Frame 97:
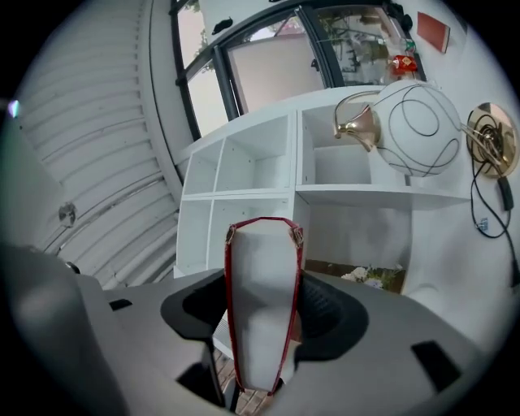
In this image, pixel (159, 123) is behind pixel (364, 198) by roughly 77.4 cm.
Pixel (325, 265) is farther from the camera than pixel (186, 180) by 23.7 cm.
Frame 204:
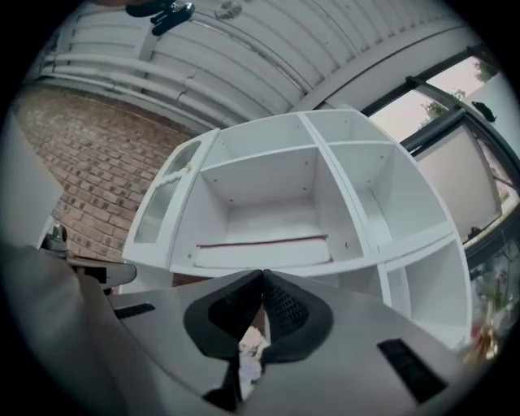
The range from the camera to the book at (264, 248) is 22.1 cm.
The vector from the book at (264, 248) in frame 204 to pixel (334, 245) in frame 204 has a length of 20.8 cm.
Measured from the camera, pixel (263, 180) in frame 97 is 68.1 cm away.
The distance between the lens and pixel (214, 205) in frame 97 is 48.3 cm.
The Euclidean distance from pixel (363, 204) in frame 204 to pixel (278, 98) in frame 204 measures 152.8 cm.
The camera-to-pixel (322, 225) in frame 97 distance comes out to 83.9 cm.
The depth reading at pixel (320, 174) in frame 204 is 35.1 cm.
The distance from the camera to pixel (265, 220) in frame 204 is 52.3 cm.
